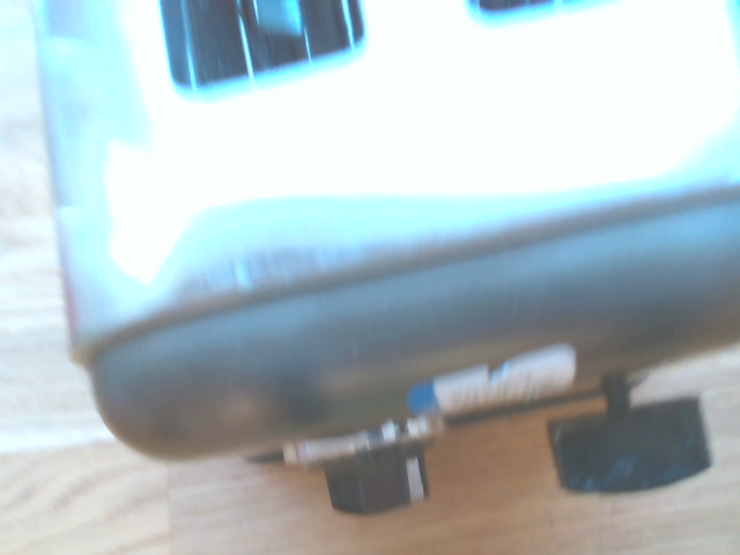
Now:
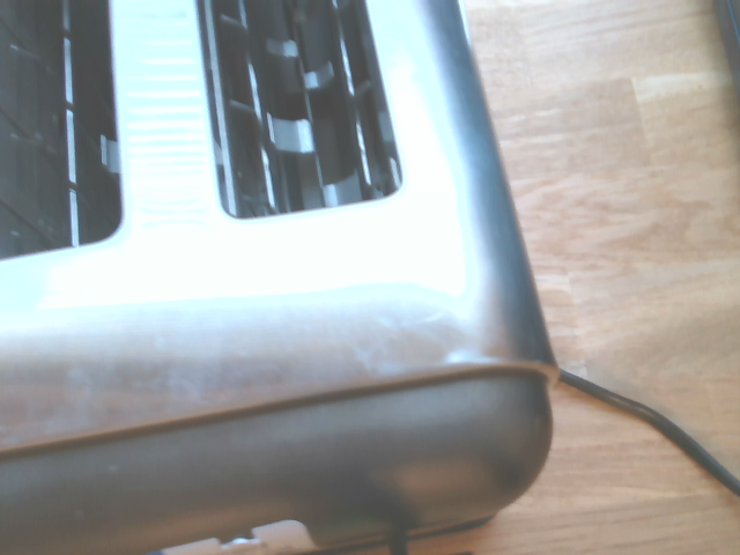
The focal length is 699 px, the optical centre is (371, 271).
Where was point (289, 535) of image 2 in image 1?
[558, 361]
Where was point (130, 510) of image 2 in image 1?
[406, 337]
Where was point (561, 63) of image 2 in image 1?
out of view
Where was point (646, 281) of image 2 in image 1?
out of view
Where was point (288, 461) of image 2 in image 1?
[563, 286]
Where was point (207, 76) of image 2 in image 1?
out of view
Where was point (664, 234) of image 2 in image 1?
out of view
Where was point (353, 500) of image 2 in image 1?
[627, 324]
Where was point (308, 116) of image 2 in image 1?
out of view
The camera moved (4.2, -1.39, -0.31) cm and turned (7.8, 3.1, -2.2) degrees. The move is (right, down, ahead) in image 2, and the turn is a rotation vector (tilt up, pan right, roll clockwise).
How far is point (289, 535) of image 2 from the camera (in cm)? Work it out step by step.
Match in image 1: (558, 361)
Lens distortion: small
With the camera's turn undone = (558, 361) rotated by (-7.8, -3.1, 2.2) degrees = (517, 465)
Shift in x = 517 - 289 = 228 px
Pixels from centre = 517 - 371 = 146 px
Depth = (focal length × move right - pixels from centre × move ahead) / shift = (699 × 4.2 - 146 × (-0.31)) / 228 = (2935.8 - (-45.26)) / 228 = 2981.06 / 228 = 13.1 cm
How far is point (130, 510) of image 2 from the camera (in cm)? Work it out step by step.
Match in image 1: (406, 337)
Lens distortion: small
With the camera's turn undone = (406, 337) rotated by (-7.8, -3.1, 2.2) degrees = (364, 435)
Shift in x = 364 - 130 = 234 px
Pixels from centre = 364 - 371 = -7 px
Depth = (focal length × move right - pixels from centre × move ahead) / shift = (699 × 4.2 - (-7) × (-0.31)) / 234 = (2935.8 - 2.17) / 234 = 2933.63 / 234 = 12.5 cm
